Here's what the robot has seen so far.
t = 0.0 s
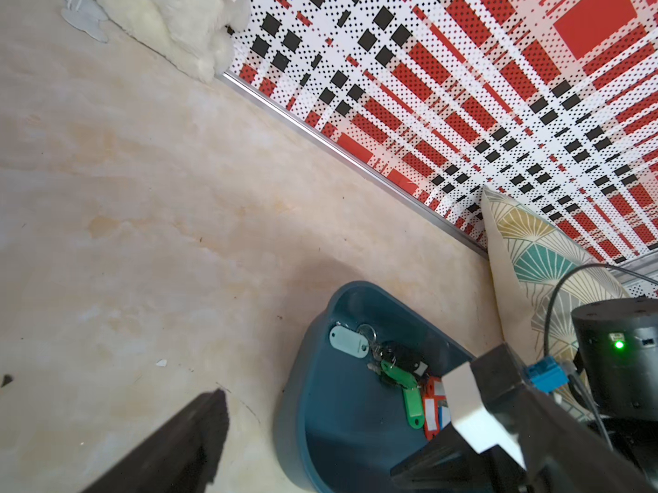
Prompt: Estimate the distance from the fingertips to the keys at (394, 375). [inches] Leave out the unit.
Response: 10.8

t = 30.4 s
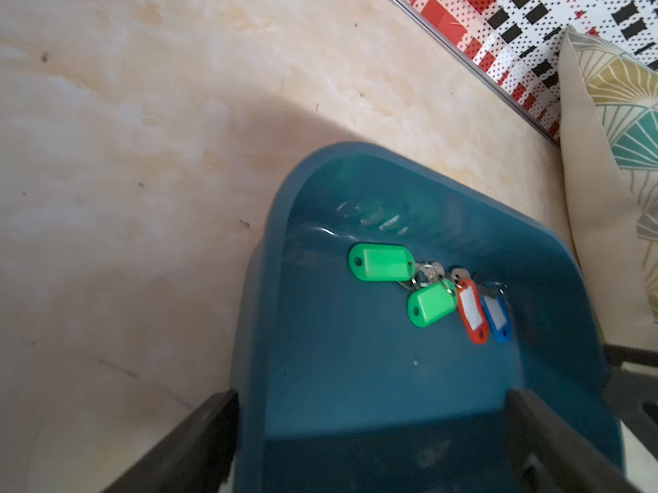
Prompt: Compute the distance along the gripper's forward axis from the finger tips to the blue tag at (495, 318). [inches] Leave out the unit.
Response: 5.4

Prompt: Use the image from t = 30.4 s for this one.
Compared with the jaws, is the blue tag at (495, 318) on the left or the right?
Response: right

